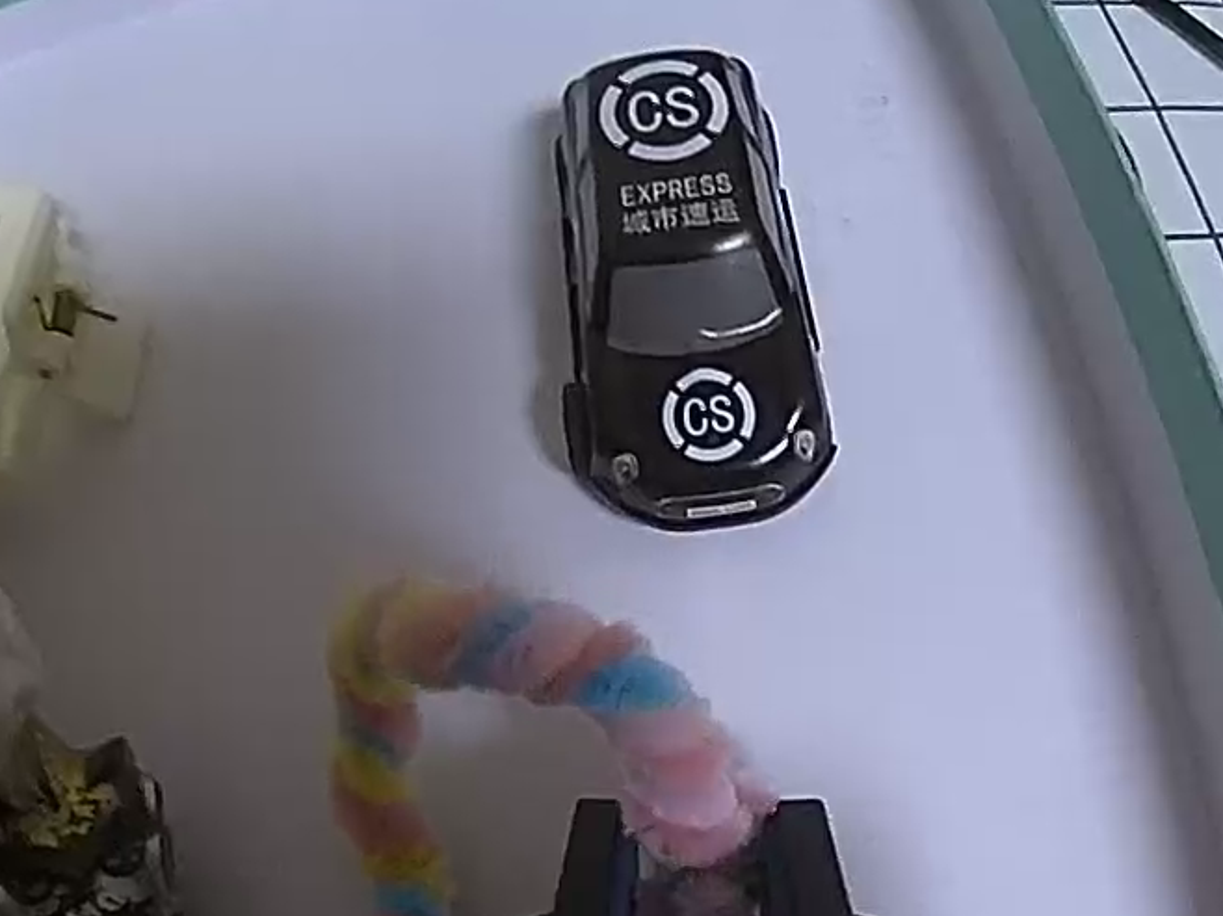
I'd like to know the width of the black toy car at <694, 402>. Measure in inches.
1.2 inches
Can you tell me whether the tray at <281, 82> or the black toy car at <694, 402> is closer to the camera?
the black toy car
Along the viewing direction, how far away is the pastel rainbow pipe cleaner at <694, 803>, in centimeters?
11.4 centimeters
